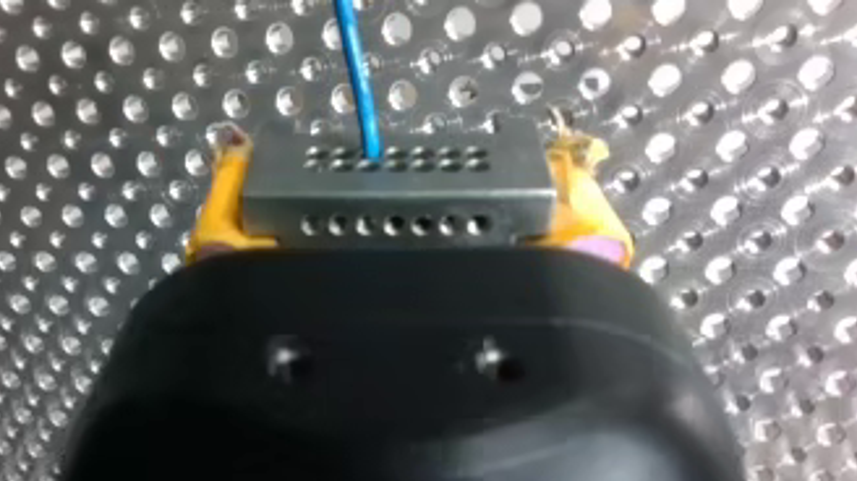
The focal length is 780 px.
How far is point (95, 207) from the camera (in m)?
0.311
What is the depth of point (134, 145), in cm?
29.4
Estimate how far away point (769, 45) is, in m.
0.222
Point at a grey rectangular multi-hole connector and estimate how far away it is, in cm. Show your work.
Position in the image: (455, 189)
Edge pixels: (246, 187), (552, 183)
Size in the image = √((552 − 246)² + (187 − 183)²) = 306 px
Actual size ≈ 4.8 cm
Depth = focal length × actual size / size in the image = 780 × 4.8 / 306 = 12.2 cm
